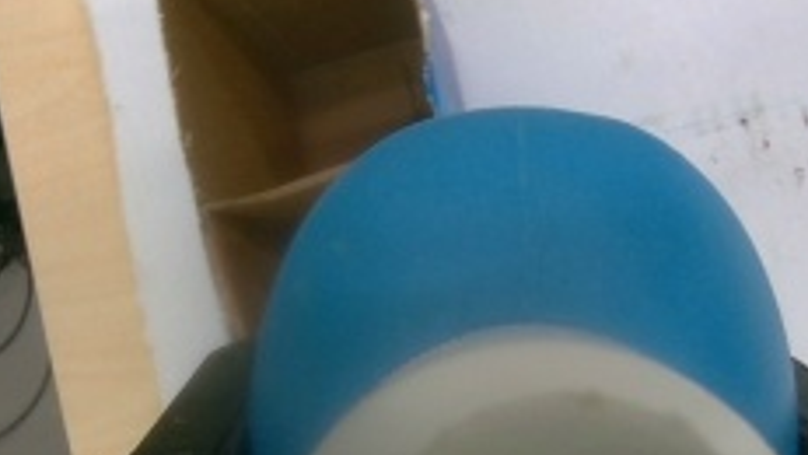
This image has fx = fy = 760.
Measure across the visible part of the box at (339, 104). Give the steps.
Real size ≈ 10.5 cm
Endpoints: (184, 142), (443, 80)
Apparent size = sqrt((443 - 184)^2 + (142 - 80)^2) = 266 px
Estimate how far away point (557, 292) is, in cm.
7.5
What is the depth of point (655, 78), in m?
0.42
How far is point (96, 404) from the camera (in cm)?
51.7
